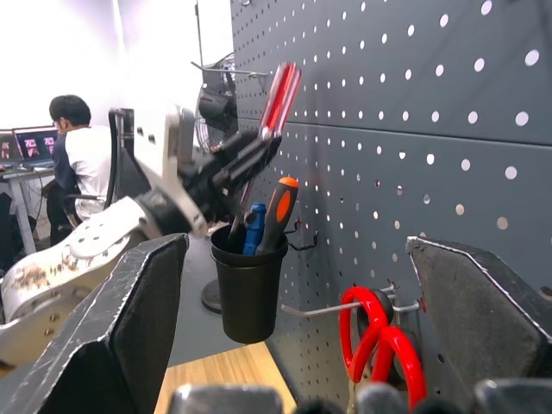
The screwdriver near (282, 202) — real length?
close to 8 cm

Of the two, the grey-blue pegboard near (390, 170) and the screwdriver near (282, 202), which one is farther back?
Looks like the screwdriver.

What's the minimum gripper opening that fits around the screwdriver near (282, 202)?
Close to 2 cm.

